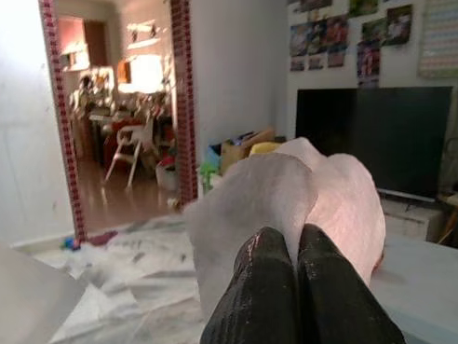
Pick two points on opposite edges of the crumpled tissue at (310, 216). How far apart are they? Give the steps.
Real size ≈ 7.3 cm
Edges: (191, 242), (380, 201)
Size in the image = √((380 − 191)² + (242 − 201)²) = 193 px
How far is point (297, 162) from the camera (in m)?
0.112
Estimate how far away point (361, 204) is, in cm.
13.4
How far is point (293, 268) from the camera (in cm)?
7.8
